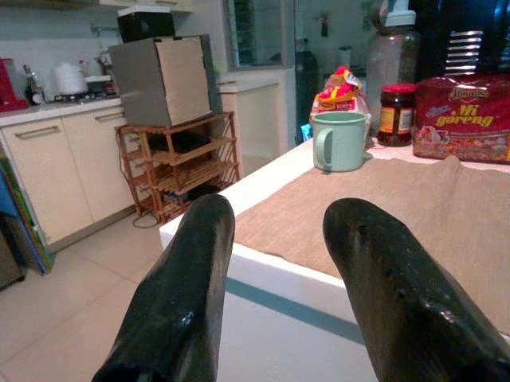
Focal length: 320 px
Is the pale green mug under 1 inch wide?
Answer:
nope
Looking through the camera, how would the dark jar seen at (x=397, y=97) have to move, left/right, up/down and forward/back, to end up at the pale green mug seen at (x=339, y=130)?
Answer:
left: 4.8 inches, down: 2.9 inches and back: 3.5 inches
